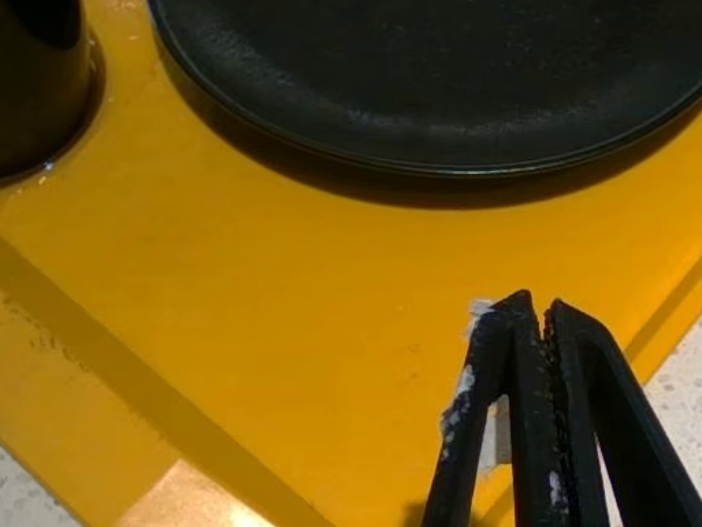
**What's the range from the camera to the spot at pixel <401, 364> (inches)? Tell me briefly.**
Depth: 9.7 in.

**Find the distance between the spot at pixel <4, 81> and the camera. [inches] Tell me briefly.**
Depth: 10.3 in.

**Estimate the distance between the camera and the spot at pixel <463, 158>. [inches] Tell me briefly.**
It's 10.2 in away.

